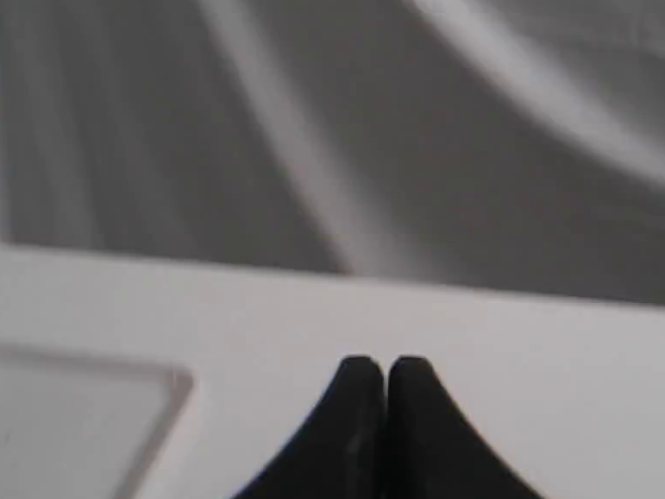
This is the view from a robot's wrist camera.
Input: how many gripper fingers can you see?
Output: two
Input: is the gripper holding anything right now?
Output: no, it doesn't look like it's holding anything.
Input: Distance from the surface at column 408, row 266 to the surface at column 239, row 235?
Output: ~18.1 cm
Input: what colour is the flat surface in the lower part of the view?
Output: white or light grey
